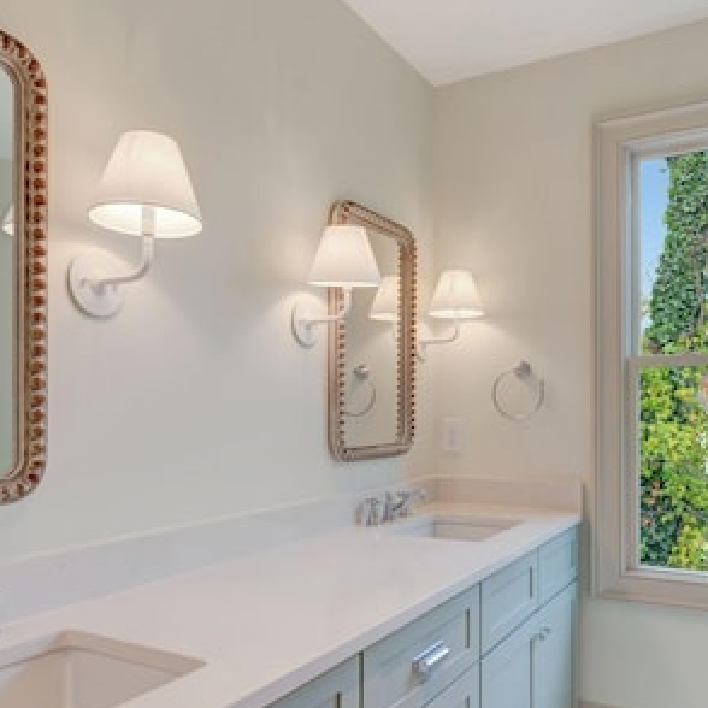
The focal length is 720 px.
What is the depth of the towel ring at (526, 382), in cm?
260.5
